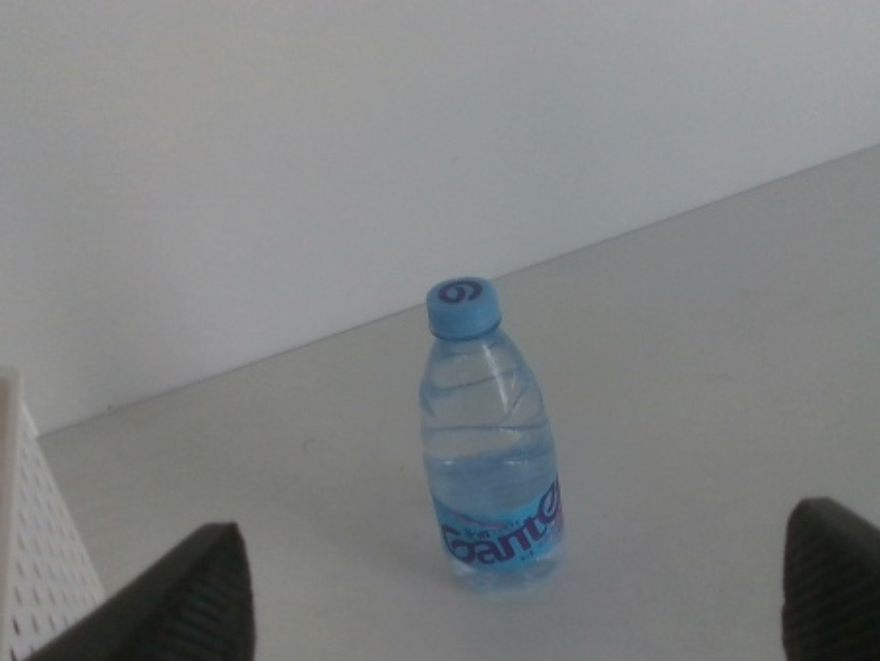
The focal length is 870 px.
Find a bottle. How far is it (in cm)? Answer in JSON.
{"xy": [491, 466], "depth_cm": 41.5}
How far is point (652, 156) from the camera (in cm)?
73.4
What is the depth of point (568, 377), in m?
0.598
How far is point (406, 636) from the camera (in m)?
0.434
